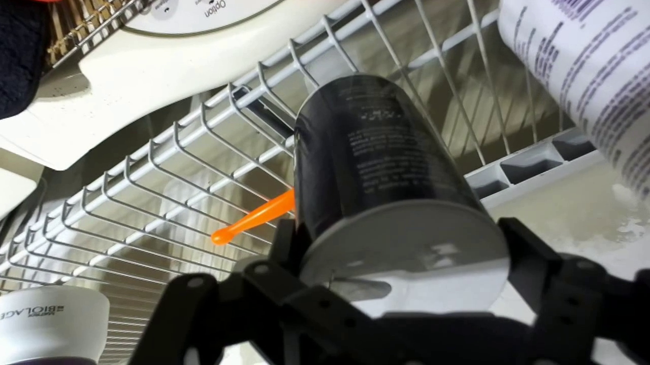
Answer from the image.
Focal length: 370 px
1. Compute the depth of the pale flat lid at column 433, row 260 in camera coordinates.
0.14m
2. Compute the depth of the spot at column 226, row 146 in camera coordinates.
0.27m
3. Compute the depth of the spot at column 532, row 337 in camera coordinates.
0.08m
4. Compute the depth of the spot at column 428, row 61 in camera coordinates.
0.25m
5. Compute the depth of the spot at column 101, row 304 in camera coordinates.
0.39m
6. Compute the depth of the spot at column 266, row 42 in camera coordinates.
0.38m
